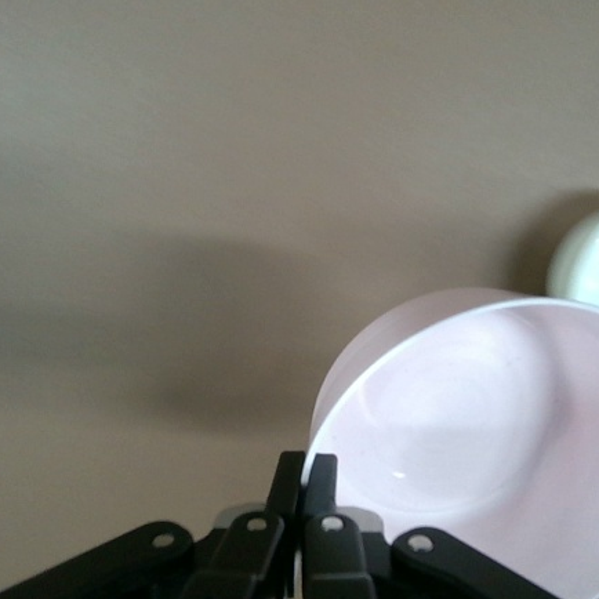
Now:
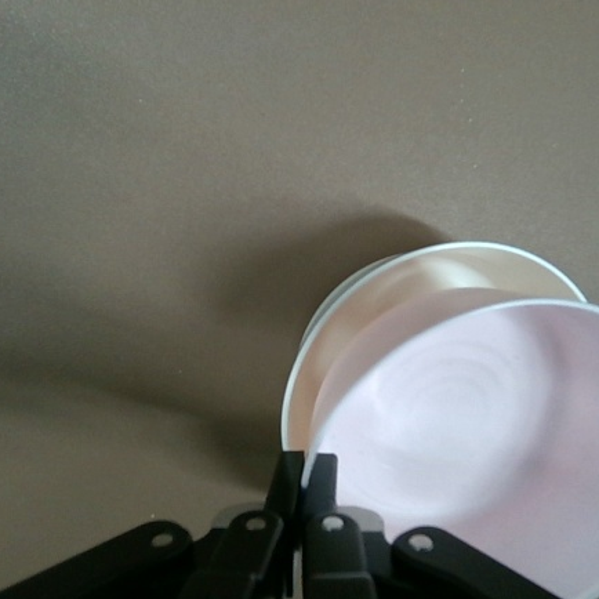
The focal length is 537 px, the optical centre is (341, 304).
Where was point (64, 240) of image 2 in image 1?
[408, 264]
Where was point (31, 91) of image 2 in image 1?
[380, 187]
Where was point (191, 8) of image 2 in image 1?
[453, 117]
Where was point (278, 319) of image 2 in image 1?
[531, 279]
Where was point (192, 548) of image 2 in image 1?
on the gripper
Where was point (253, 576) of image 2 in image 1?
on the gripper
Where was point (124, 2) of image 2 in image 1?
[419, 125]
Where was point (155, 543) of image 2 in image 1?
on the gripper
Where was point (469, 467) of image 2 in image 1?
out of view
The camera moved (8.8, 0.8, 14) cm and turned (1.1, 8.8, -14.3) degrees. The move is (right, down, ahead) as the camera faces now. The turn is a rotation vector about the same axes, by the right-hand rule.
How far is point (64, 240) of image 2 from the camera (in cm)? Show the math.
Match in image 1: (408, 264)
Lens distortion: small
Corrected for the turn = (408, 264) rotated by (-1.1, -8.8, 14.3) degrees = (332, 282)
Parallax in x = 332 - 64 = 268 px
Pixels from centre = 332 - 341 = -9 px
Depth = (focal length · move right - pixels from centre · move ahead) / parallax = (537 · 8.8 - (-9) · 14) / 268 = (4725.6 - (-126)) / 268 = 4851.6 / 268 = 18.1 cm
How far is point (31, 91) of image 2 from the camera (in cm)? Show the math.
Match in image 1: (380, 187)
Lens distortion: small
Corrected for the turn = (380, 187) rotated by (-1.1, -8.8, 14.3) degrees = (324, 201)
Parallax in x = 324 - 31 = 293 px
Pixels from centre = 324 - 341 = -17 px
Depth = (focal length · move right - pixels from centre · move ahead) / parallax = (537 · 8.8 - (-17) · 14) / 293 = (4725.6 - (-238)) / 293 = 4963.6 / 293 = 16.9 cm
